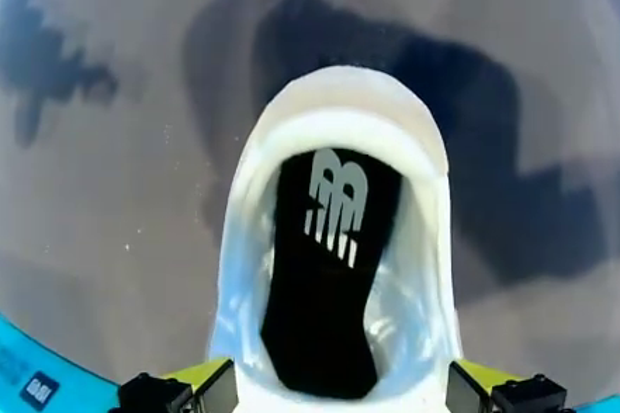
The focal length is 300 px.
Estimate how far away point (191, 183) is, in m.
0.176
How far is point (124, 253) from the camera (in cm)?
19.4
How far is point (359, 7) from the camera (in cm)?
13.6
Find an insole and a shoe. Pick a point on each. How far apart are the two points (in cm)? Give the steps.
Insole: at (338, 194), depth ≈ 14.3 cm
Shoe: at (356, 222), depth ≈ 14.8 cm
Gap in the image plane ≈ 1.6 cm
Depth gap = 14.8 - 14.3 = 0.5 cm
Straight-line distance = sqrt(gap in the image plane^2 + depth gap^2) = sqrt(1.6^2 + 0.5^2) = 1.7 cm
